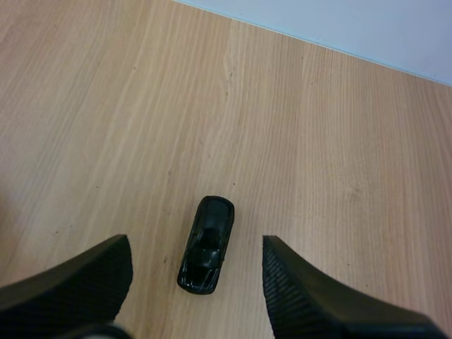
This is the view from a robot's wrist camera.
### In the real world, how wide is the small black toy car? (Unit: inches)
1.0 in.

### how long the small black toy car is? (Unit: inches)
2.7 in.

